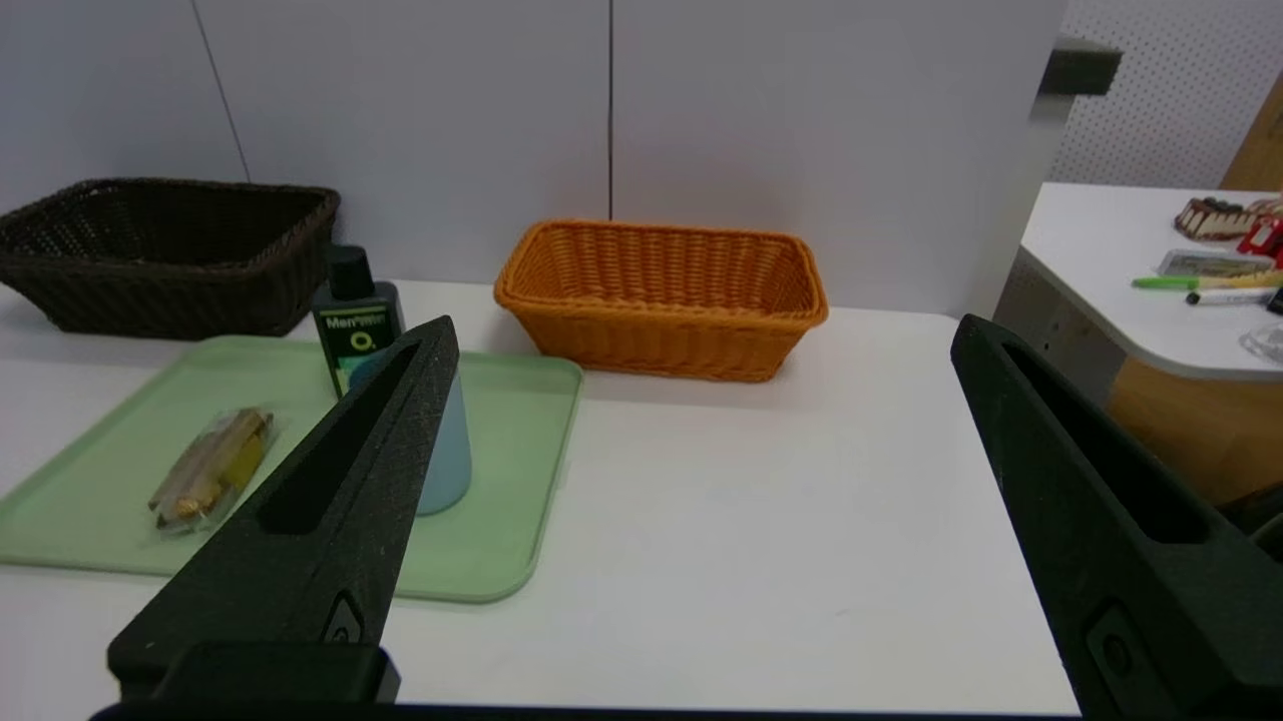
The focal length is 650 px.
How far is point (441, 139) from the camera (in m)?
0.676
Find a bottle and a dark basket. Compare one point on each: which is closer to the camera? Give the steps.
Bottle: at (354, 301), depth ~ 51.0 cm
Dark basket: at (140, 226), depth ~ 73.4 cm
Depths: 51.0 < 73.4
Answer: bottle
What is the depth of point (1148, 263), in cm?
87.6
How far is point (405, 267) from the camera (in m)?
0.767
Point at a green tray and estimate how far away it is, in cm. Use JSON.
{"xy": [77, 519], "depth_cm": 44.5}
